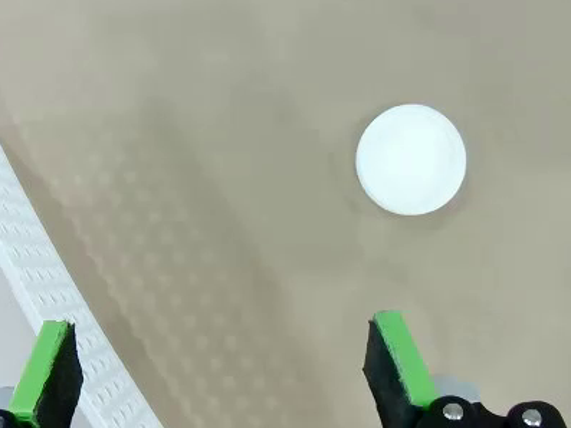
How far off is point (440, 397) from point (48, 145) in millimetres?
230

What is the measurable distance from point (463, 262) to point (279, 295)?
0.094 metres

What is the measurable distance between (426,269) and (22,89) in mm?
235

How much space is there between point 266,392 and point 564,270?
17.0 centimetres

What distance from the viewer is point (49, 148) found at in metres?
0.253

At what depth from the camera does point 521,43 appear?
0.262 metres

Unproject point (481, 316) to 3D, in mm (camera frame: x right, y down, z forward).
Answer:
(101, 53, 252)

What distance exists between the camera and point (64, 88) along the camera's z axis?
0.837ft

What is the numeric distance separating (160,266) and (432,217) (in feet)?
0.450

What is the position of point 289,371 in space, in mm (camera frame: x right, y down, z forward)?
(3, 77, 249)

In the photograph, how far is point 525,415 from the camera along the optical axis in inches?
3.73

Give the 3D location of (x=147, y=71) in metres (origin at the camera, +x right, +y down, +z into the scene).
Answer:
(-0.071, -0.074, 0.257)

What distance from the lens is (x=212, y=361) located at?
0.249 meters

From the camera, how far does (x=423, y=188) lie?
0.247m

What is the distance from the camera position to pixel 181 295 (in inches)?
9.85

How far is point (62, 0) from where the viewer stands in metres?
0.258

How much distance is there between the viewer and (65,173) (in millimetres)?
252

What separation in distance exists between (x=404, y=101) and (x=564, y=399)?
187 mm
